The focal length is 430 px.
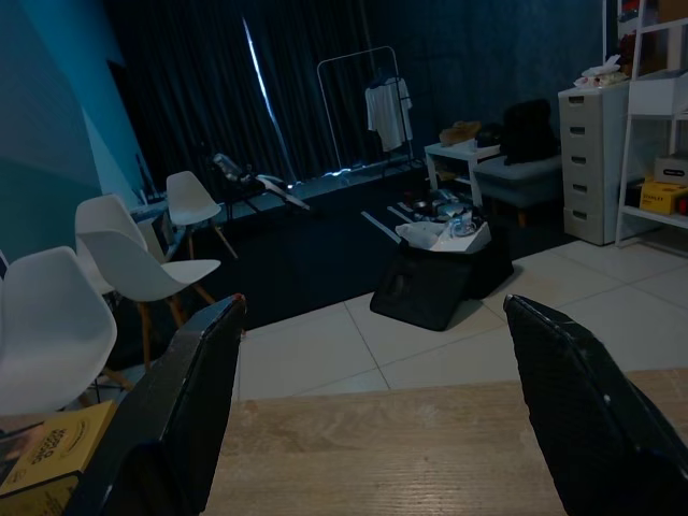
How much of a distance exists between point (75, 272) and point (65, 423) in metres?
1.14

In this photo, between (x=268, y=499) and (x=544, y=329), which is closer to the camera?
(x=544, y=329)

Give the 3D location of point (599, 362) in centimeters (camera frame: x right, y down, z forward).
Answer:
(4.6, 1.9, 7.7)

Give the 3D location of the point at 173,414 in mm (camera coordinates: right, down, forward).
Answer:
(-27, 25, 67)

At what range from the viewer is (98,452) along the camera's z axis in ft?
0.22

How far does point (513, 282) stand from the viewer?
1.66 meters

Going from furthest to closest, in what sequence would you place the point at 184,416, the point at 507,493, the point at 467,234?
the point at 467,234 > the point at 507,493 > the point at 184,416

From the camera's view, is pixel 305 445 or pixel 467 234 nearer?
pixel 305 445

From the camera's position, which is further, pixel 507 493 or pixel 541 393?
pixel 507 493

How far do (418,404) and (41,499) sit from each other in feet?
1.00

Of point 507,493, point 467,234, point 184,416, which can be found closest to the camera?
point 184,416

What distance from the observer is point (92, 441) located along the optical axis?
357 mm

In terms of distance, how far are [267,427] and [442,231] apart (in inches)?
58.36

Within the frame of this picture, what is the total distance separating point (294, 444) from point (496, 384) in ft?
0.62

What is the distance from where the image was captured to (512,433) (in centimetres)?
33.2

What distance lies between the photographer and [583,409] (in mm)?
74

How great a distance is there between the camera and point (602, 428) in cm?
6.9

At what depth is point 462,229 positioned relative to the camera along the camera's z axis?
1703mm

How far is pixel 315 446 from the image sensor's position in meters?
0.37

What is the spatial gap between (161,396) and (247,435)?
36.1 centimetres

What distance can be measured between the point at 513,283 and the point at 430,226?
40.8 centimetres

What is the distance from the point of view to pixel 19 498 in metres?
0.32

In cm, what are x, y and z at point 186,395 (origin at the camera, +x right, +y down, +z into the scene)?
(-2.6, 2.3, 7.1)
